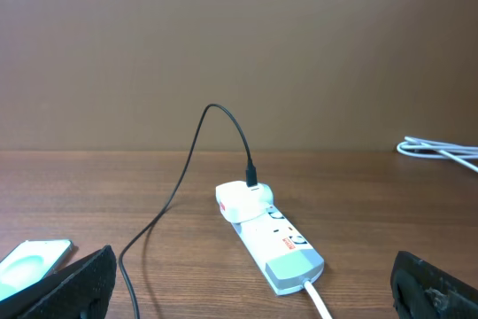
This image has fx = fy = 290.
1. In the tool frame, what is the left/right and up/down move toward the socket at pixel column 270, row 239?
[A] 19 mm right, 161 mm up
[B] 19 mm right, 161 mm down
B
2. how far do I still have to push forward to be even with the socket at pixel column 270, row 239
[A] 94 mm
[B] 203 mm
B
